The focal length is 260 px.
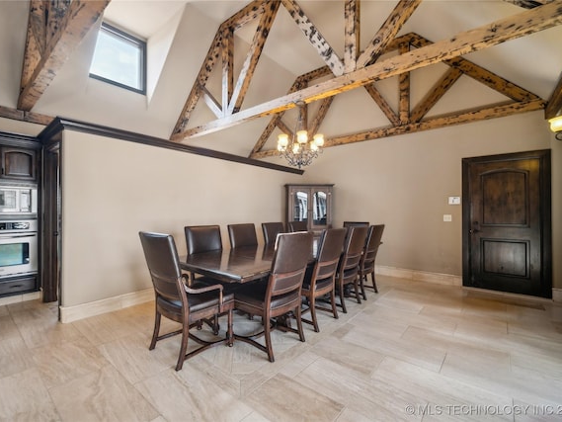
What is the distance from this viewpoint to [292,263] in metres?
2.27

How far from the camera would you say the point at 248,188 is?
538 cm

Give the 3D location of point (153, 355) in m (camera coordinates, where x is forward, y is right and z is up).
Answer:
(2.23, -1.11, -1.25)

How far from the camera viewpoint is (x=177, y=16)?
3.66 metres

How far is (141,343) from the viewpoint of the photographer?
2432 mm

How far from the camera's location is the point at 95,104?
3.86 m

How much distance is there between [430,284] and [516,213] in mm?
1656

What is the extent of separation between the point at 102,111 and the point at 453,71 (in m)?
5.65

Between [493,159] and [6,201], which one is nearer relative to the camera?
[6,201]

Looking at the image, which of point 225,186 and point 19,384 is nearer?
point 19,384

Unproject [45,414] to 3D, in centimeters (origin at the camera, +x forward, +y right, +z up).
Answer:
(155, -145, -125)

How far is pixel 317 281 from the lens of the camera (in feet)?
9.39

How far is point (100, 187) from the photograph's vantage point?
319 centimetres

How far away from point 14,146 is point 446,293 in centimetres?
648

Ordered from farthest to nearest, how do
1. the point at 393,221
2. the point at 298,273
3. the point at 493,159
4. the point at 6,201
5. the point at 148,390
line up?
the point at 393,221, the point at 493,159, the point at 6,201, the point at 298,273, the point at 148,390

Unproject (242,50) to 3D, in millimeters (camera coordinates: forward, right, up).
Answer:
(4687, -702, 2871)

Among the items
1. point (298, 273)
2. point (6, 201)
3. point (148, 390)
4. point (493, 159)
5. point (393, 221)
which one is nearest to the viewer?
point (148, 390)

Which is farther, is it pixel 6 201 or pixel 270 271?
pixel 6 201

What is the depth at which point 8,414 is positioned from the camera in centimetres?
154

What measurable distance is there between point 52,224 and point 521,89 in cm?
696

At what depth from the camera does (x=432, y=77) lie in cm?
466

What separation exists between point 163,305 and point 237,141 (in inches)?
181

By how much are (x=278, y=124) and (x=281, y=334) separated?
16.4 feet
